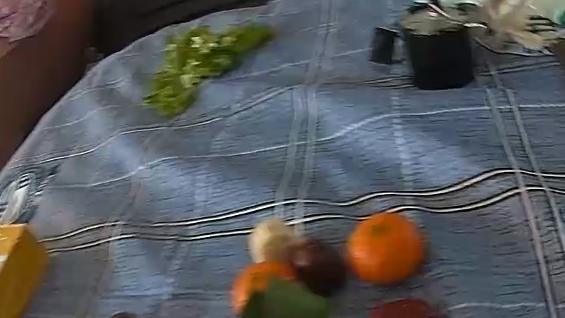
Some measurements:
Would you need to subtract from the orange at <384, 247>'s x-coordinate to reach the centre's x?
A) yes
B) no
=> A) yes
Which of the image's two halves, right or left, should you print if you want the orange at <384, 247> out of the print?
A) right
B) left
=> B) left
